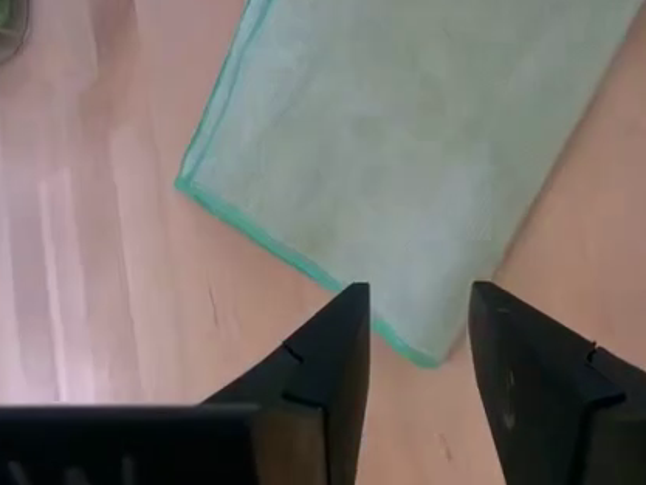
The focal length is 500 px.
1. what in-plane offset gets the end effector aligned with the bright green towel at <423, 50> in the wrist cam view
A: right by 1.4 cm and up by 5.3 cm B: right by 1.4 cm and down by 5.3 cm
A: right by 1.4 cm and up by 5.3 cm
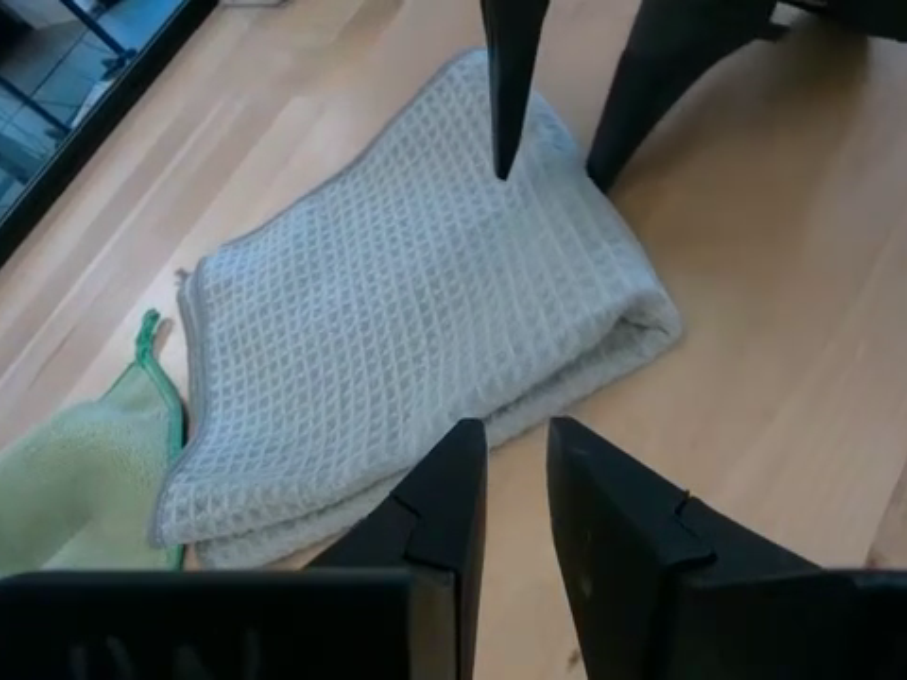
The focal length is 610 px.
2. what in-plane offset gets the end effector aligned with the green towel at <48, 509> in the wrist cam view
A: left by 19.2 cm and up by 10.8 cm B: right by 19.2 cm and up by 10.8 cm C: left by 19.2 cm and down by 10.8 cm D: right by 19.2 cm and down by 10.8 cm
C: left by 19.2 cm and down by 10.8 cm
